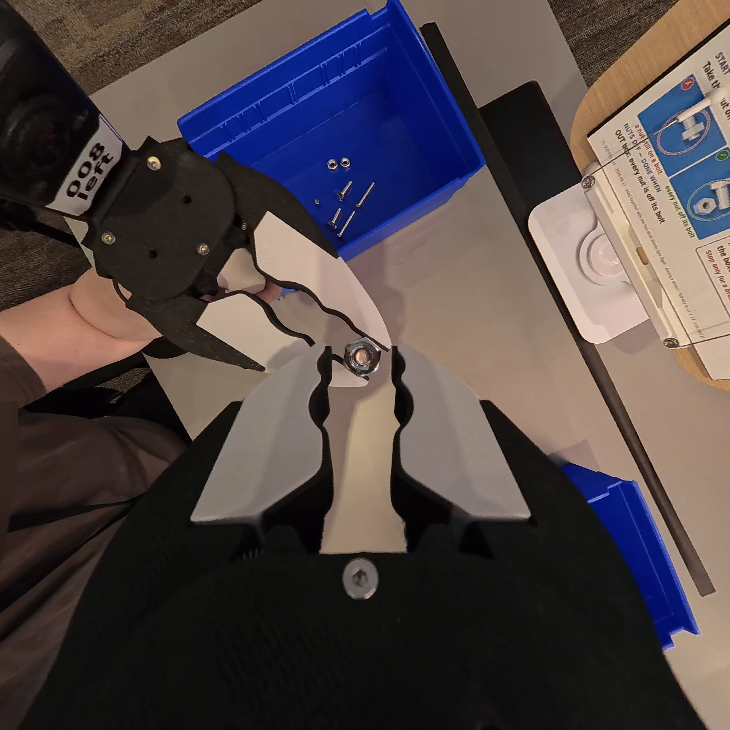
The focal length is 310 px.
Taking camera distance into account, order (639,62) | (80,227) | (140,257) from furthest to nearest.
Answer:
(80,227)
(639,62)
(140,257)

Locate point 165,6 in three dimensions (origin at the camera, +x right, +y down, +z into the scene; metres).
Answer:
(-0.730, -1.309, 1.119)

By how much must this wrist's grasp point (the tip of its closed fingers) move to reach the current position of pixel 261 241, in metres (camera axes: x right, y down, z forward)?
(-0.050, -0.055, 0.007)

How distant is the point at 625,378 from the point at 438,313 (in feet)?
0.995

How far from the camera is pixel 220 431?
0.084 meters

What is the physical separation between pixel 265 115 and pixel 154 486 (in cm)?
47.1

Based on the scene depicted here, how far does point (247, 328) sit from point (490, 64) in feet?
1.836

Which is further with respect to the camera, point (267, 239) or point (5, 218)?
point (5, 218)

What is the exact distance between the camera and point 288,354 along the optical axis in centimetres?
15.9

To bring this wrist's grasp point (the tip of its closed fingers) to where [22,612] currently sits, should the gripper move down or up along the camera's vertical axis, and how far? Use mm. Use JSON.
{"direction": "down", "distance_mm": 248}

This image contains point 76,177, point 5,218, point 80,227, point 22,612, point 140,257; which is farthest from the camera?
point 5,218

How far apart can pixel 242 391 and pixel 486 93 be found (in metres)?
0.563

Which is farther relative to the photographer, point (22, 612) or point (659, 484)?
point (659, 484)

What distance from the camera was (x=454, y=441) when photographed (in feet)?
0.266

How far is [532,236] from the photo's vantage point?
45.1 cm

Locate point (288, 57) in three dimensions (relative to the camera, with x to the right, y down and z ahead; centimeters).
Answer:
(-8.5, -34.0, 33.8)

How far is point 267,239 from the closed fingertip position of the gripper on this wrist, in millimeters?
73

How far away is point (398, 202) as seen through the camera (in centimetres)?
44.6

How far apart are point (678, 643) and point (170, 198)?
0.858 metres

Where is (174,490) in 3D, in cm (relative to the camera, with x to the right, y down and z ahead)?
(-4.3, 2.8, 6.8)

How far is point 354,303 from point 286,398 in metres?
0.078

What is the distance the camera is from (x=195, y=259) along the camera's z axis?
14.6 cm

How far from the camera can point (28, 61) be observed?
7.2 cm

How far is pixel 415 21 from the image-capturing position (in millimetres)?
437

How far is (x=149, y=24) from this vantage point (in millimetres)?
1120

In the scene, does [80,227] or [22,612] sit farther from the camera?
[80,227]

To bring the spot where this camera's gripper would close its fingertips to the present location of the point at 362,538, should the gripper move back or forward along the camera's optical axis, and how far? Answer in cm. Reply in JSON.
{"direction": "forward", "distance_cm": 32.4}
